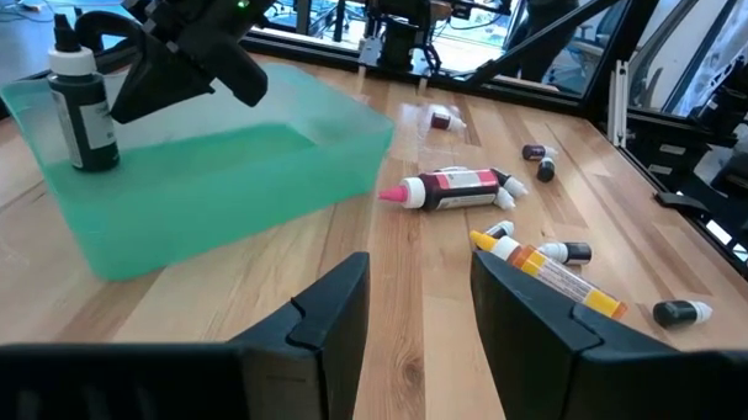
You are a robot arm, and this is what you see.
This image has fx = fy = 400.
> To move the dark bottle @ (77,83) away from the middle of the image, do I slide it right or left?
left
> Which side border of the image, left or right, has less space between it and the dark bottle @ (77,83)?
left
